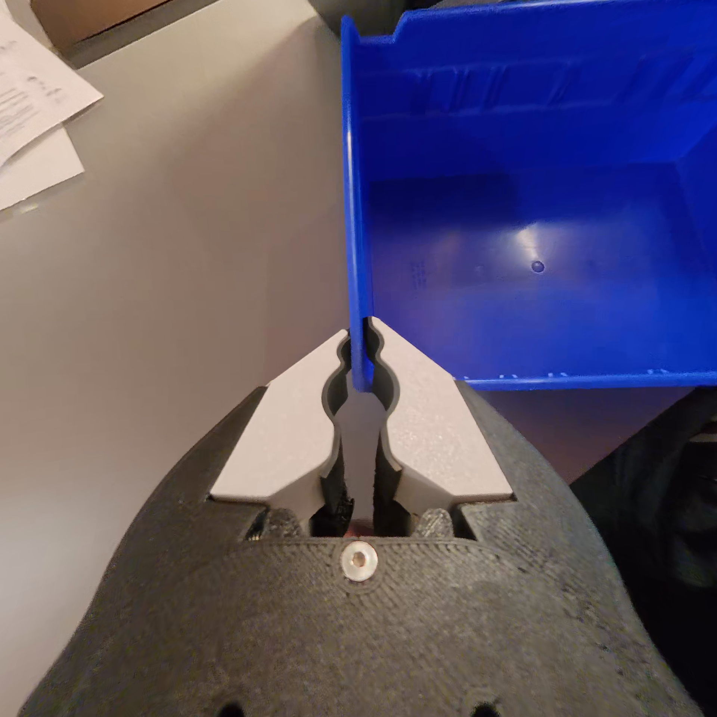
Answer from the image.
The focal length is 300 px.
Question: Can you tell if the spot at pixel x=365, y=303 is more than 8.5 centimetres away from the camera?
Answer: yes

Question: Depth estimate for the pale table at x=194, y=252, please. Use centimetres. Number only.
Answer: 25.5

Question: Roughly how far is the brown cardboard box at x=97, y=19 from the pale table at x=194, y=252 in the actual scene in centimetres? Number only.
Answer: 31.1

